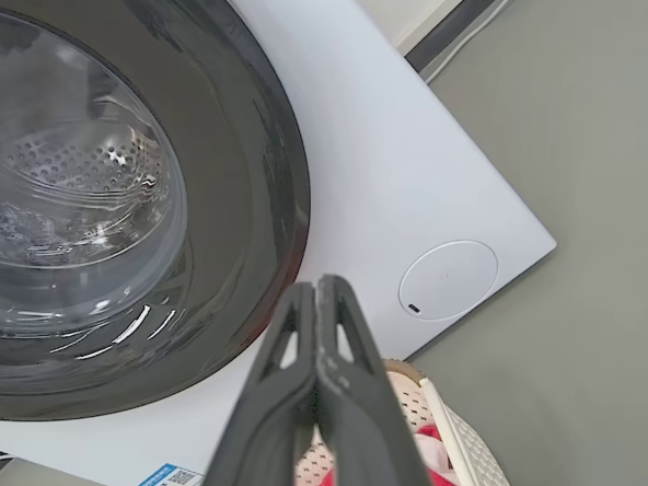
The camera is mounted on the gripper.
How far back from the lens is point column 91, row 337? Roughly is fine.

20 inches.

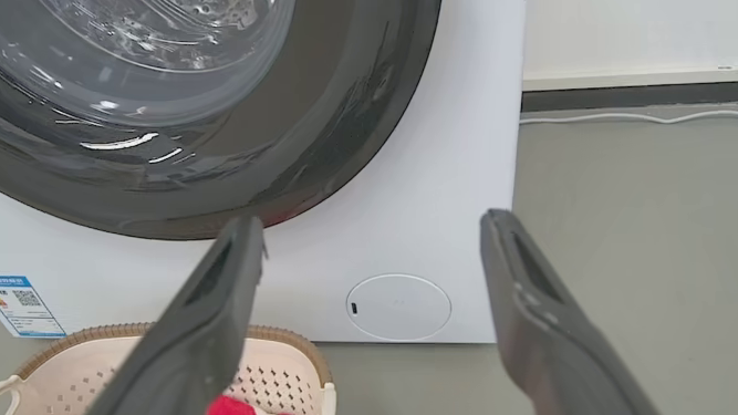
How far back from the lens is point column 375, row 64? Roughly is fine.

13 inches.

